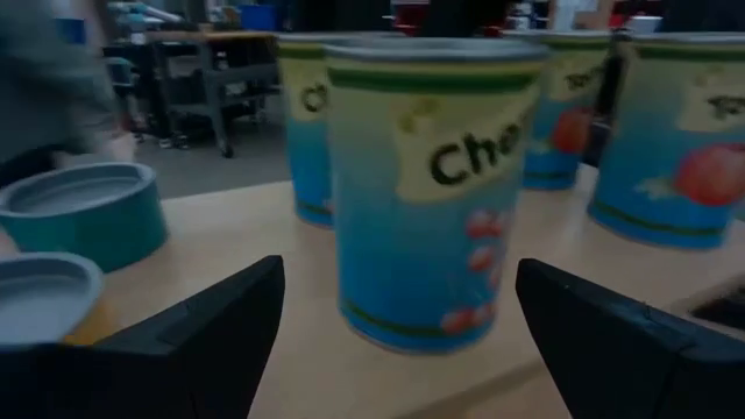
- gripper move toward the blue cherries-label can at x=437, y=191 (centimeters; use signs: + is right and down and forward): (0.6, -2.7, 0.0)
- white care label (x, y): Not visible
